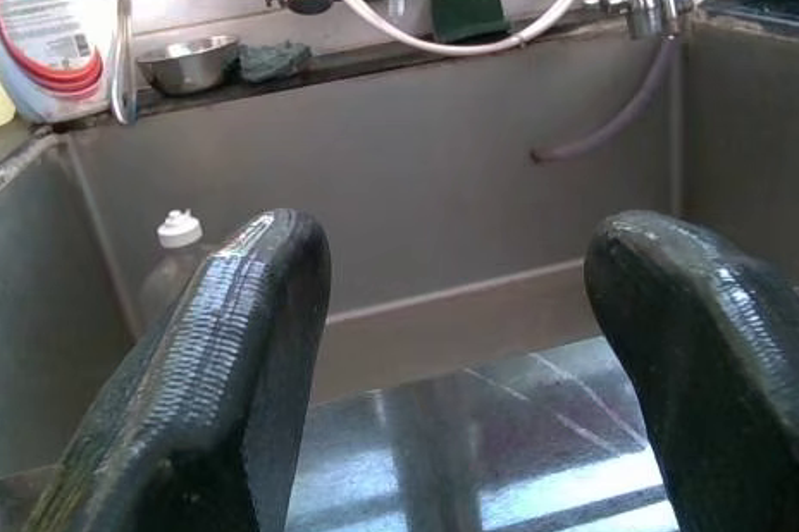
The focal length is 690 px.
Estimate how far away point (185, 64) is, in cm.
53.6
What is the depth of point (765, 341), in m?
0.064
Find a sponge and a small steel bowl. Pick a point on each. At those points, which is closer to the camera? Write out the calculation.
Sponge: at (465, 14), depth ≈ 59.9 cm
Small steel bowl: at (178, 69), depth ≈ 53.8 cm
Comparison: 53.8 < 59.9
Closer to the camera: small steel bowl
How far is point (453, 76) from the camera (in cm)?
56.9
